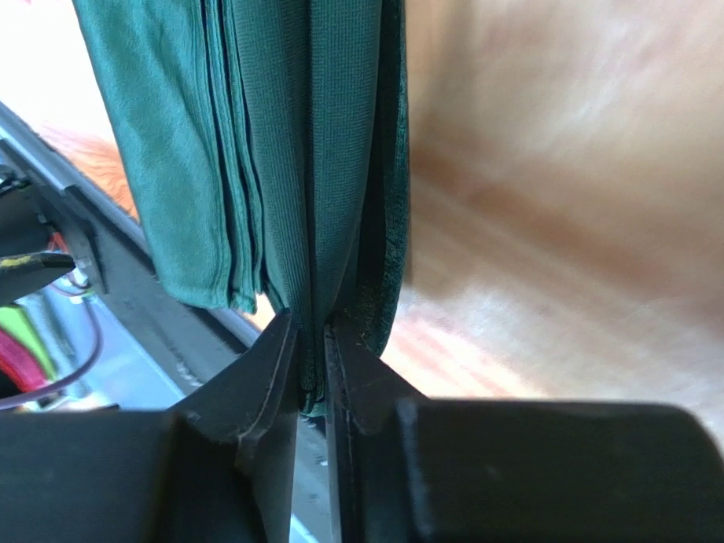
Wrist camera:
- So is the brighter green garment at x=250, y=64 left of the fingers, or right of them?
- left
- Along the approach direction, how far is the brighter green garment at x=250, y=64 past the fingertips (inches)?
- 1.0 inches
